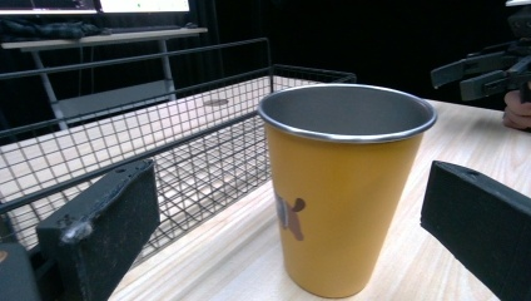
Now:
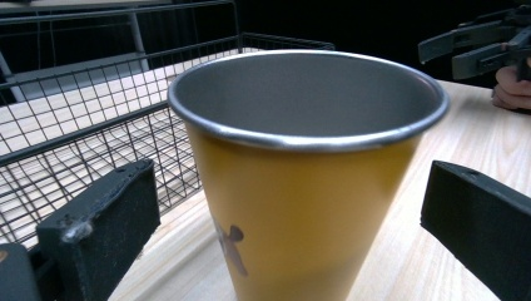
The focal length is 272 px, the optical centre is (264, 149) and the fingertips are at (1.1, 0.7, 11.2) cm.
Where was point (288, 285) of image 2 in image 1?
[333, 244]
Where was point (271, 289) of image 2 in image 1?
[320, 248]
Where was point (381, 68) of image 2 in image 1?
[391, 95]
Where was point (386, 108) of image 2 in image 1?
[397, 123]
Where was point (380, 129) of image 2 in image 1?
[391, 132]
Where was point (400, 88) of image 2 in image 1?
[404, 108]
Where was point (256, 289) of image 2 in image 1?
[308, 252]
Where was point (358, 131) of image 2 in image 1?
[378, 132]
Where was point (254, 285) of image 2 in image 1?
[308, 247]
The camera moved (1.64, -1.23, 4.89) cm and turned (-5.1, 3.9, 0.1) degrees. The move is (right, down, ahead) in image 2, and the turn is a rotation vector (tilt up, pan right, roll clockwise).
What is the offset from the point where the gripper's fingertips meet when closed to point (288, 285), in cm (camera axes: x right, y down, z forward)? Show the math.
Same point in image 1: (333, 244)
Lens distortion: small
With the camera's turn undone = (333, 244) rotated by (5.1, -3.9, -0.1) degrees = (312, 216)
Disparity in y = 216 - 285 = -69 px
Pixels from centre = 216 - 149 = 67 px
Depth = (focal length × move down - pixels from centre × move ahead) / disparity = (272 × (-1.23) - 67 × 4.89) / (-69) = (-334.56 - 327.63) / (-69) = -662.19 / (-69) = 9.6 cm
Right of the camera = (x - centre x) × depth / focal length = (288 - 264) × 9.6 / 272 = 0.8 cm
Down from the camera = (y - centre y) × depth / focal length = (285 - 149) × 9.6 / 272 = 4.8 cm
From the fingertips = (right, down, depth) - fingertips = (0.8, 4.8, 9.6) - (1.1, 0.7, 11.2) = (-0.3, 4.1, -1.6) cm
Is that point where the fingertips would close? no
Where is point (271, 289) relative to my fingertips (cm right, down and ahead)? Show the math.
Same point in image 1: (320, 248)
Lens distortion: small
With the camera's turn undone = (320, 248) rotated by (5.1, -3.9, -0.1) degrees = (300, 220)
Disparity in y = 220 - 289 = -69 px
Pixels from centre = 220 - 149 = 71 px
Depth = (focal length × move down - pixels from centre × move ahead) / disparity = (272 × (-1.23) - 71 × 4.89) / (-69) = (-334.56 - 347.19) / (-69) = -681.75 / (-69) = 9.9 cm
Right of the camera = (x - centre x) × depth / focal length = (271 - 264) × 9.9 / 272 = 0.3 cm
Down from the camera = (y - centre y) × depth / focal length = (289 - 149) × 9.9 / 272 = 5.1 cm
From the fingertips = (right, down, depth) - fingertips = (0.3, 5.1, 9.9) - (1.1, 0.7, 11.2) = (-0.8, 4.4, -1.3) cm
Is that point where the fingertips would close? no
